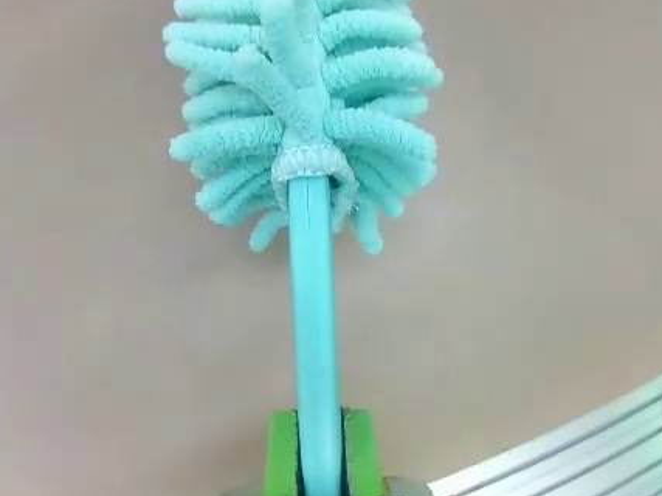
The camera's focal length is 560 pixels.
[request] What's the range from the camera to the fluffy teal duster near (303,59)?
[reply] Approx. 12.3 centimetres
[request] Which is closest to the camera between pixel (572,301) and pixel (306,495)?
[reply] Pixel (306,495)
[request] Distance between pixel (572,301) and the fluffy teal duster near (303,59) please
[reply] Approx. 22.2 centimetres
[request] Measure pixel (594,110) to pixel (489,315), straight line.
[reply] Approx. 13.6 centimetres
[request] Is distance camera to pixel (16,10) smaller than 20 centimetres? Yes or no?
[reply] No
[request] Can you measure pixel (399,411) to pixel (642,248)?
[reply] Approx. 16.8 centimetres
